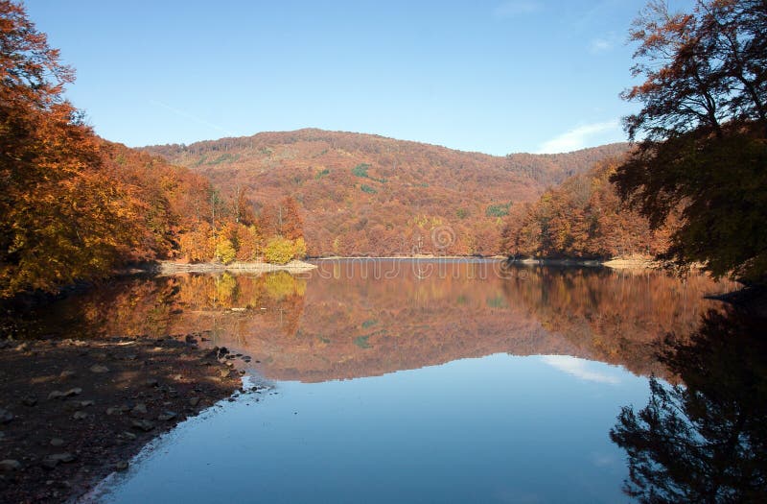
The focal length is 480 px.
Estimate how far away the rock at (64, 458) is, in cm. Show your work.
Edges: (49, 459), (74, 455)
True span ≈ 35.5 cm
Apparent span = √((74 - 49)² + (459 - 455)²) = 25 px
Distance = focal length × true span / apparent span = 480 × 35.5 / 25 = 681.6 cm
